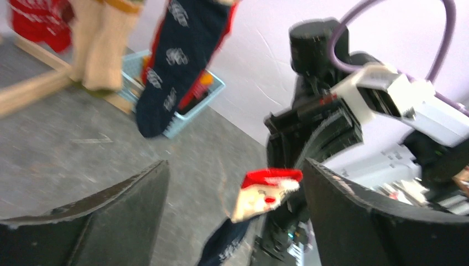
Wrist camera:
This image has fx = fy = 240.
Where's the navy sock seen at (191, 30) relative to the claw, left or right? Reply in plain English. Relative to my fingers, the navy sock seen at (191, 30) is on my left.
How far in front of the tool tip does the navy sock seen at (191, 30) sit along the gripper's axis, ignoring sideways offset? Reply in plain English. The forward offset of the navy sock seen at (191, 30) from the gripper's fingertips along the gripper's pointing direction is 17.3 cm.
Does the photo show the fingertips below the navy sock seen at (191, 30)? Yes.
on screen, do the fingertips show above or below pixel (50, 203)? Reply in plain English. In the picture, the fingertips are above pixel (50, 203).
